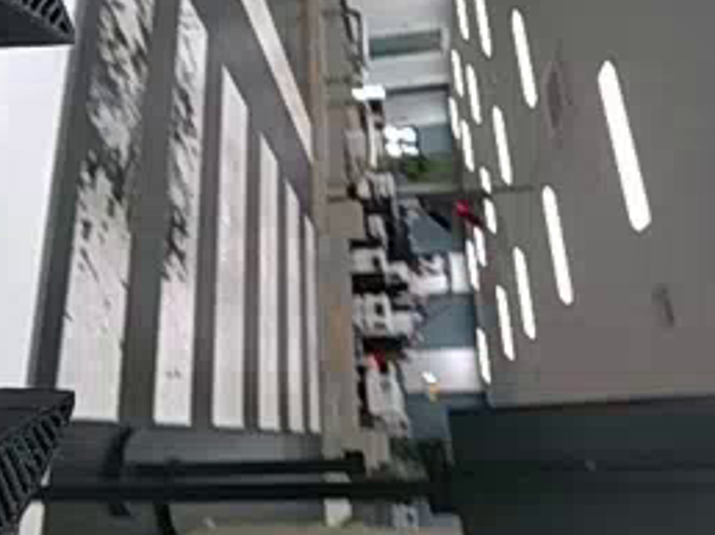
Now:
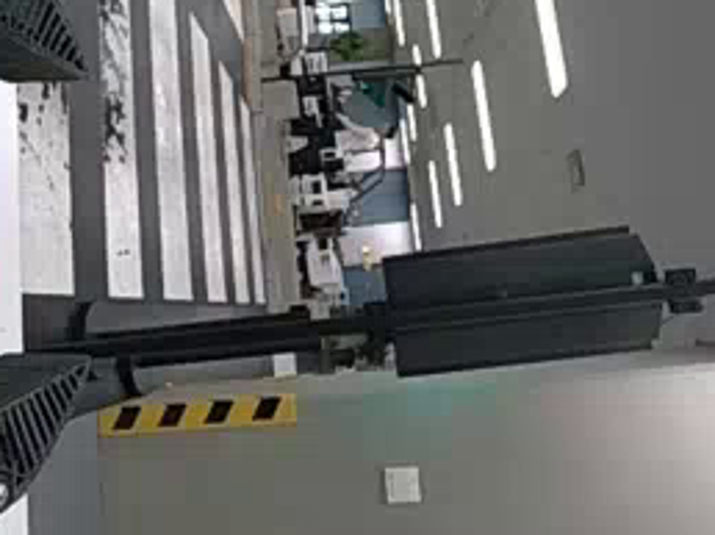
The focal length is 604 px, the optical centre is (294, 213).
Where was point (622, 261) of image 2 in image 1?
out of view
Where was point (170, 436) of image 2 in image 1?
out of view
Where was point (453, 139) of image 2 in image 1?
[523, 266]
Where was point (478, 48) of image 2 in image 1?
[549, 176]
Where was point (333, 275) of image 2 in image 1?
[395, 404]
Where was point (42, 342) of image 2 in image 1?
[75, 474]
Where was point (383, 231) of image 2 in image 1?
[448, 357]
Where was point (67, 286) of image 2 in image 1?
[111, 411]
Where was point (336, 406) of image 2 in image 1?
out of view
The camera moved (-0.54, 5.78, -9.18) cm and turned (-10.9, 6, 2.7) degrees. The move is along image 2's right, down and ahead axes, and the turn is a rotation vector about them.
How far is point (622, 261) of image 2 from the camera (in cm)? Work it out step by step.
Match in image 1: out of view, so can't triangulate
Depth by eye ≈ 160.1 cm
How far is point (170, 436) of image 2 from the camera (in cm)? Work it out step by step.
Match in image 1: out of view, so can't triangulate
Depth by eye ≈ 233.5 cm
